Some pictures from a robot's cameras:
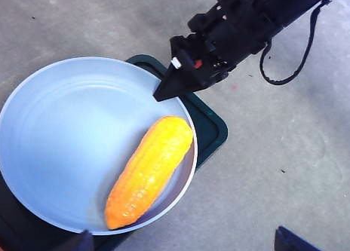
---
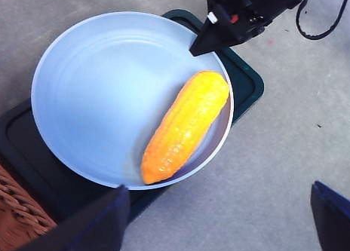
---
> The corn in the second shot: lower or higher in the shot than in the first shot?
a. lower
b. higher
b. higher
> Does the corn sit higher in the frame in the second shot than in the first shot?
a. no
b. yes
b. yes
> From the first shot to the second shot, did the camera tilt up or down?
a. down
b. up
a. down
